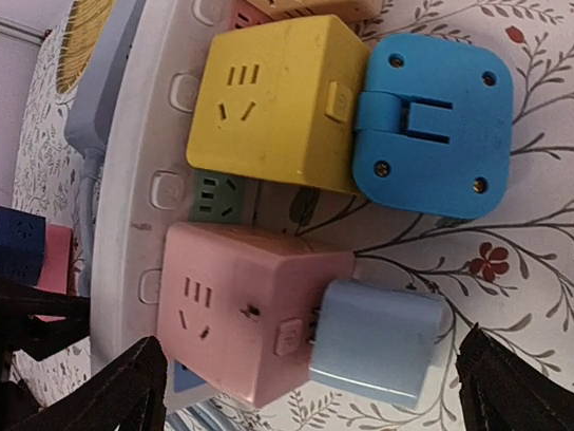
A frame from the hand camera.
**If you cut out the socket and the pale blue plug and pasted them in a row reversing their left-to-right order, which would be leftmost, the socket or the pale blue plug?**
the pale blue plug

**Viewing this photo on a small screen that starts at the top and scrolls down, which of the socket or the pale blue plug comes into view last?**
the pale blue plug

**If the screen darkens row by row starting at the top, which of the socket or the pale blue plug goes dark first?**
the socket

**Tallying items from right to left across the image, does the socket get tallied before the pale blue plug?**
no

